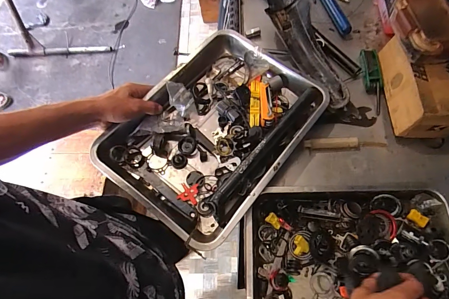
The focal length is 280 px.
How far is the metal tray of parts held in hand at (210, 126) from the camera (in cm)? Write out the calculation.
Edges: (274, 58), (147, 210)
Real size: about 38.5 cm
Apparent size = sqrt((274 - 147)^2 + (210 - 58)^2) = 198 px
Distance = focal length * real size / apparent size = 280 * 38.5 / 198 = 54.4 cm
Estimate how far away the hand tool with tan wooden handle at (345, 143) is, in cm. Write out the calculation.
Edges: (303, 146), (386, 143)
Real size: about 16.9 cm
Apparent size = sqrt((386 - 303)^2 + (146 - 143)^2) = 83 px
Distance = focal length * real size / apparent size = 280 * 16.9 / 83 = 57.0 cm
